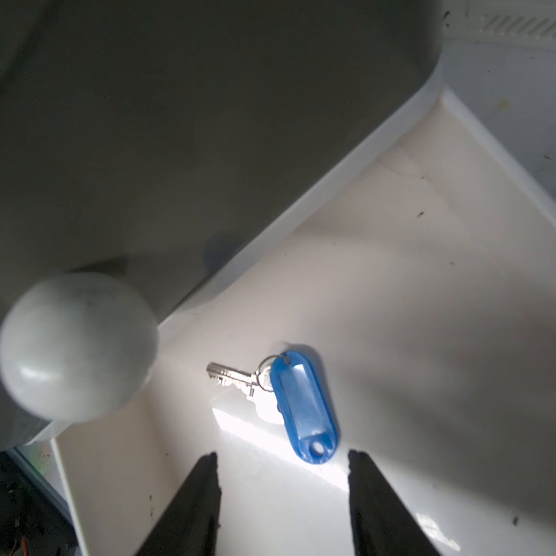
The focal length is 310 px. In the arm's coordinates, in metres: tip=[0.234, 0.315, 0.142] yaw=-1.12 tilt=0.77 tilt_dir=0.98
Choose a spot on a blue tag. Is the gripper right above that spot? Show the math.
Blue tag: pixel (303, 406)
Where the gripper would land: (326, 429)
Error right in the picture ≈ -0.010 m
Error up in the picture ≈ 0.008 m
Picture right, in the arm's axes = (cos(yaw), sin(yaw)) = (cos(-1.12), sin(-1.12)) = (0.436, -0.900)
Picture up, in the arm's axes = (-sin(yaw), cos(yaw)) = (0.900, 0.436)
Move = error right · picture right + error up · picture up = -0.010 · (0.436, -0.900) + 0.008 · (0.900, 0.436) = (0.003, 0.012) m
New position = tip + move = (0.234, 0.315) + (0.003, 0.012) = (0.237, 0.327) m
Length of the move = √(0.003² + 0.012²) = 0.012 m
Lined up (within 0.02 m)? 0.012 < 0.02, so yes
